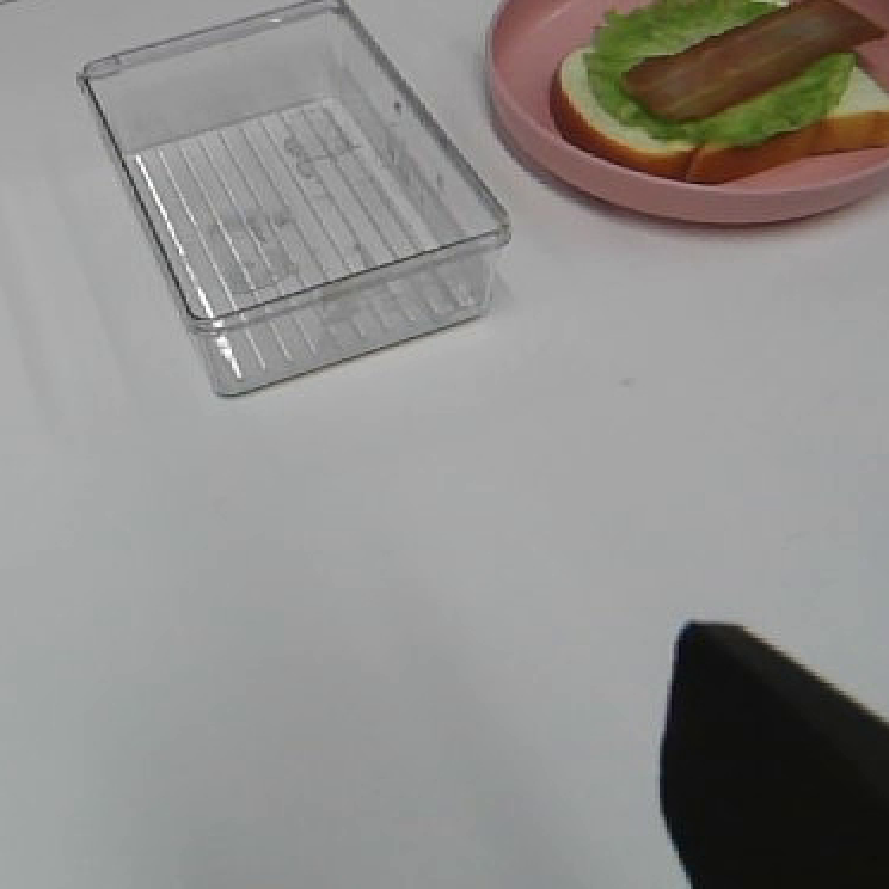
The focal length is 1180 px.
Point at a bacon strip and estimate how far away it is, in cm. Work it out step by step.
Position in the image: (744, 60)
Edge pixels: (641, 101), (862, 17)
Span in the image = √((862 − 641)² + (101 − 17)²) = 236 px
Actual span ≈ 11.6 cm
Depth = focal length × actual span / span in the image = 1180 × 11.6 / 236 = 58.0 cm
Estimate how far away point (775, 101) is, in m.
0.528
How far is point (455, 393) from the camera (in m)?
0.470
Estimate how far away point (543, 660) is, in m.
0.390
